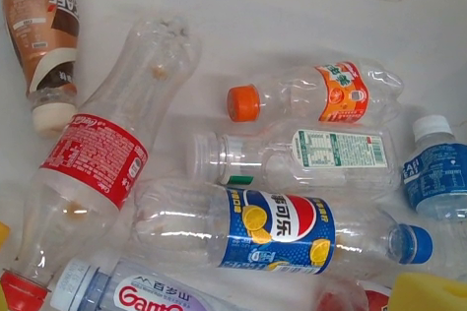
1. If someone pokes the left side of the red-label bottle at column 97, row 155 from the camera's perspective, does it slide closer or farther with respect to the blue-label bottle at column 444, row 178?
closer
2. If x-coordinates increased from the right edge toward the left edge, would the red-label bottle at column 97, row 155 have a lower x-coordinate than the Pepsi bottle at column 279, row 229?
no
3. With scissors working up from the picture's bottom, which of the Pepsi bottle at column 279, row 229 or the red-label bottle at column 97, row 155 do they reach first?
the Pepsi bottle
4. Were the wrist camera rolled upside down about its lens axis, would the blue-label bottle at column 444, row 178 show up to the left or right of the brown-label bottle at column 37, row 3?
left
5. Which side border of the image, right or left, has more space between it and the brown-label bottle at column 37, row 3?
right
